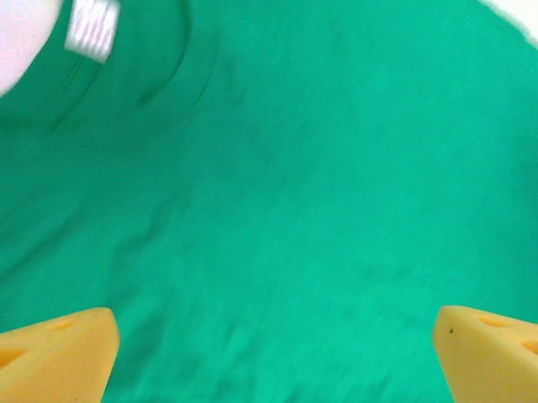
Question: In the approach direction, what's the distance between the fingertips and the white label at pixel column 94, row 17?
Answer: 15 centimetres

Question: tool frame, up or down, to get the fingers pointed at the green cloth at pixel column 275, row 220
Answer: Down

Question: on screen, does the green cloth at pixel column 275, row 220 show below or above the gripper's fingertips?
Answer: Above

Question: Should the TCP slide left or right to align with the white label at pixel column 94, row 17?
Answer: Left

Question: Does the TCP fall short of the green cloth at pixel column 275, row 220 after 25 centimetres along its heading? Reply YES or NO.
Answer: NO

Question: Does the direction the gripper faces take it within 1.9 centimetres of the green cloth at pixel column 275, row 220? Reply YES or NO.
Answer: NO

